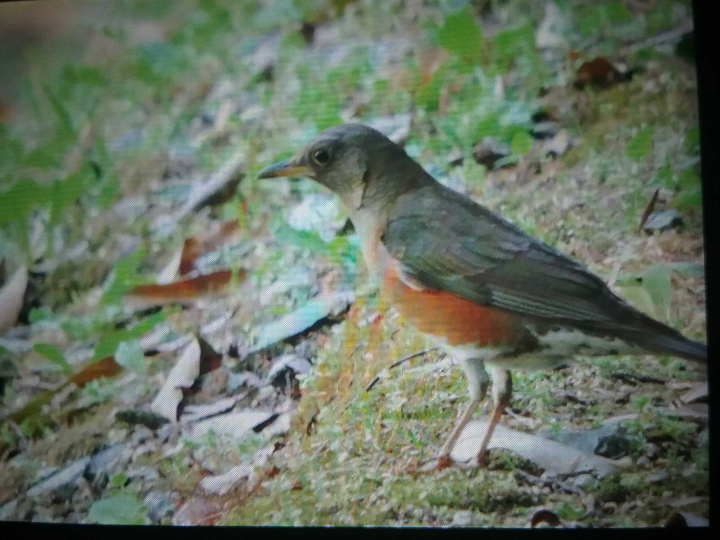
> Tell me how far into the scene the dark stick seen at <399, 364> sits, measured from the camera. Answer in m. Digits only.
0.41
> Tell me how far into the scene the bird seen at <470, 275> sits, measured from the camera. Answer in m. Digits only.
0.40
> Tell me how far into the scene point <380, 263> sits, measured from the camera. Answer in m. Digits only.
0.41
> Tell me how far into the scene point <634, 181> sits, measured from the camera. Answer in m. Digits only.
0.41
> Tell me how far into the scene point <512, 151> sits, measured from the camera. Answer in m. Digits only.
0.41
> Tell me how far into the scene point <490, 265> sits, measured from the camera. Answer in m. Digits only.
0.40
